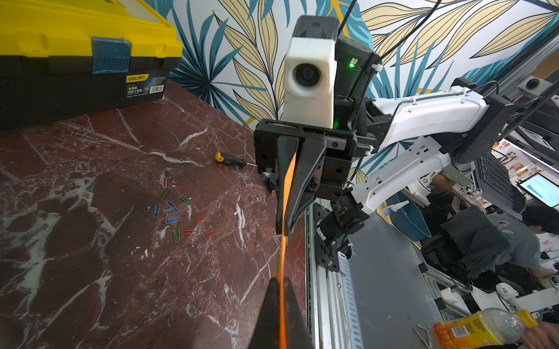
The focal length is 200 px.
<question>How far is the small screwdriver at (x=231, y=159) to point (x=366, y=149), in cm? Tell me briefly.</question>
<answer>That's roughly 35.6 cm.</answer>
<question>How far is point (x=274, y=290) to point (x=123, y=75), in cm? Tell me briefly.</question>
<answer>That's roughly 50.6 cm.</answer>
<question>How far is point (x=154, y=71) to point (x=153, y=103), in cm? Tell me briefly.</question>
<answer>That's roughly 9.2 cm.</answer>
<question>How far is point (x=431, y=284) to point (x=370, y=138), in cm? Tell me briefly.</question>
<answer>That's roughly 74.5 cm.</answer>
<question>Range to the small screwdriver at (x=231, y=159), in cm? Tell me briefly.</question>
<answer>Depth: 53.0 cm.</answer>
